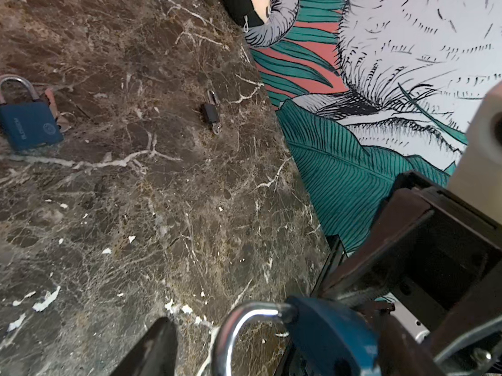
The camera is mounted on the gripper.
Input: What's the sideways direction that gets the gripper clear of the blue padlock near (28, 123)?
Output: Right
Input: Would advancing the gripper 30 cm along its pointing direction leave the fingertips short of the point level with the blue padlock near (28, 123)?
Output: No
